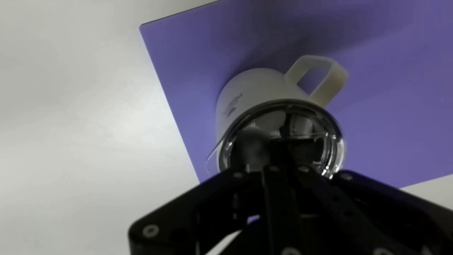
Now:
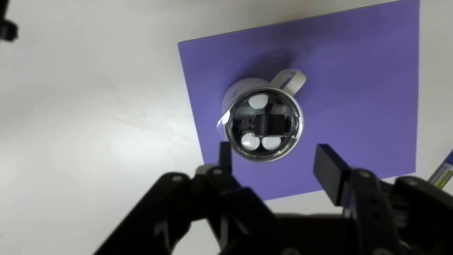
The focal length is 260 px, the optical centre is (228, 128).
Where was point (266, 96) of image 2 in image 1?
[283, 112]
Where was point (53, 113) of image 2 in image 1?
out of view
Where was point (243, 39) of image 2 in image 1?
[237, 11]
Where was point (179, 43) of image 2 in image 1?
[141, 26]
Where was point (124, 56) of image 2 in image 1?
[62, 56]
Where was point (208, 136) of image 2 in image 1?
[201, 152]
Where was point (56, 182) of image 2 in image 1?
[16, 224]
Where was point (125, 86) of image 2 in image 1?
[74, 99]
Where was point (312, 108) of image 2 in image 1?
[343, 101]
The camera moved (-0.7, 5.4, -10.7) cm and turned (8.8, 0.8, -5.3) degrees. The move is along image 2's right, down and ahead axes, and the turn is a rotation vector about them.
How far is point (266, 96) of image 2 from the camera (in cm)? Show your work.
Same point in image 1: (283, 112)
Lens distortion: small
Corrected for the turn = (283, 112) rotated by (-8.8, -0.8, 5.3) degrees = (279, 157)
Shift in y = 157 - 96 = 61 px
Pixels from centre = 157 - 128 = 29 px
Depth = (focal length * move down - pixels from centre * move ahead) / shift = (260 * 5.4 - 29 * (-10.7)) / 61 = (1404 - (-310.3)) / 61 = 1714.3 / 61 = 28.1 cm
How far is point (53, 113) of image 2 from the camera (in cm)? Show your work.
Same point in image 1: out of view, so can't triangulate
Depth: about 36.1 cm
